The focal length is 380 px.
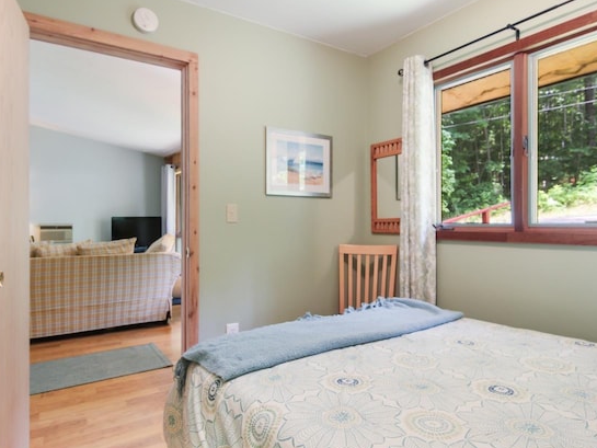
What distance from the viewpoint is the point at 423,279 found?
2.44m

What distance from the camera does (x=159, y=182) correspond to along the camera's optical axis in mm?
7851

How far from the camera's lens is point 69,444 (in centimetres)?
191

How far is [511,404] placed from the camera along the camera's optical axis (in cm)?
98

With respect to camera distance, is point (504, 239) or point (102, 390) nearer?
point (504, 239)

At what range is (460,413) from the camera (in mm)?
932

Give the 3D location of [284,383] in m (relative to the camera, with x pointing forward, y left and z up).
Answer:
(1.11, 0.04, -0.47)

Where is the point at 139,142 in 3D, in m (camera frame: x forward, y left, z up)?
(6.89, 2.87, 1.47)

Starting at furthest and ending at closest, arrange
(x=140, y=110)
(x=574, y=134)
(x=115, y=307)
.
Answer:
(x=140, y=110), (x=115, y=307), (x=574, y=134)

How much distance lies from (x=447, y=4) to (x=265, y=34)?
3.78ft

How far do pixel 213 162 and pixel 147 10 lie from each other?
2.95 ft

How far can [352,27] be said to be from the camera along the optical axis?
256 centimetres

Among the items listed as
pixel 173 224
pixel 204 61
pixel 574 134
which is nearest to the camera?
pixel 574 134

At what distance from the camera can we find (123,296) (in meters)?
3.96

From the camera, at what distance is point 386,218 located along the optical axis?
2.80 metres

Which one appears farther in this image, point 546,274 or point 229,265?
point 229,265

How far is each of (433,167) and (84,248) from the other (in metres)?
3.51

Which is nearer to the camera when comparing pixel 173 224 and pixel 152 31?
pixel 152 31

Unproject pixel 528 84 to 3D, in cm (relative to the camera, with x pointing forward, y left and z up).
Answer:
(202, -124, 75)

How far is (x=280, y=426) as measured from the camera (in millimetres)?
909

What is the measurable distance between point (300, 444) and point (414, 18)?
2.52 m

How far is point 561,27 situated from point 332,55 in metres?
1.47

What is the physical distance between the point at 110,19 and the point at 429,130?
1.96m
